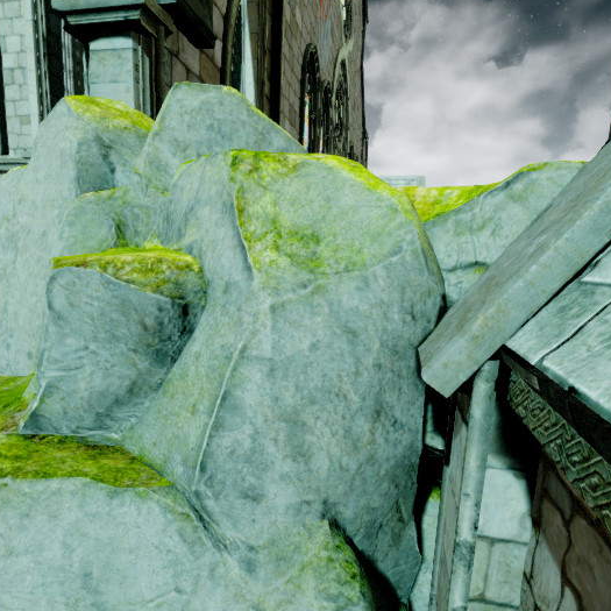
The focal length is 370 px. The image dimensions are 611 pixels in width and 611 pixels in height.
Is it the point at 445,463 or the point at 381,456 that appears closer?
the point at 381,456

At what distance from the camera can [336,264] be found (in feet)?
7.38

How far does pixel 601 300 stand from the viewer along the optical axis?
52.6 inches

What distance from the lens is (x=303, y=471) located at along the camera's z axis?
2.23 meters

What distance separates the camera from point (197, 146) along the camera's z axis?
13.3ft

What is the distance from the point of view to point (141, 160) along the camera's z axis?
4.00 metres

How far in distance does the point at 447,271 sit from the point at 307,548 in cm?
202

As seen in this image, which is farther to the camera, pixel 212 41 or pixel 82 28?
pixel 212 41

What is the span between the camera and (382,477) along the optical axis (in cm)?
245

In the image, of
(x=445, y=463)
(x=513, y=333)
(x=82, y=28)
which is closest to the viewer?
(x=513, y=333)

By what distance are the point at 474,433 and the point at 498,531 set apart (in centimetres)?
58

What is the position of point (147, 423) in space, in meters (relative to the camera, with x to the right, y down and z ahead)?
(-1.06, 0.80, 2.55)

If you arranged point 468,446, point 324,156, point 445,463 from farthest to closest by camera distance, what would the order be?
point 324,156
point 445,463
point 468,446

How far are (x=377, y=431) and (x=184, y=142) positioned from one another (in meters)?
3.47

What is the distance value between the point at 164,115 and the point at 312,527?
4090 mm

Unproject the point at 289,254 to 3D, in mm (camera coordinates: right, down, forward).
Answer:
(-92, -306, 2281)

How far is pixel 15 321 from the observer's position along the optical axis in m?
4.19

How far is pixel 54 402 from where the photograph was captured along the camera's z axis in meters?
2.47

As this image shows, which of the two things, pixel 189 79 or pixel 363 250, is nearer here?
pixel 363 250

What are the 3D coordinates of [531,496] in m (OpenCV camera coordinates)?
(1.18, 1.00, 1.84)

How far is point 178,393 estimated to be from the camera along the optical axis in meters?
2.42

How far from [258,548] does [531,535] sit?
1509mm

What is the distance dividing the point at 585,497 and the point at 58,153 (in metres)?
4.96
